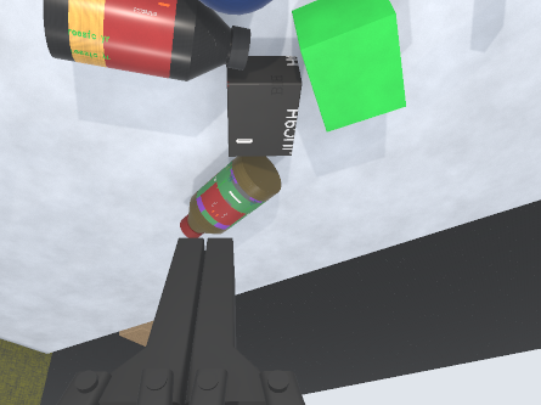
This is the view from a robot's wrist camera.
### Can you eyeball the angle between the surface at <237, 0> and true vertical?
63°

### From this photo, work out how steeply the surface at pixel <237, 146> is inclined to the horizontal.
0°

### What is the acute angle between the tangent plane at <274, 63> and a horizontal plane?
90°

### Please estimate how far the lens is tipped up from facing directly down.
51°

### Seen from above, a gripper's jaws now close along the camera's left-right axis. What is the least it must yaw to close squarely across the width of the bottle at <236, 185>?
48°

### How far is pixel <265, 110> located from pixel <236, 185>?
4 in

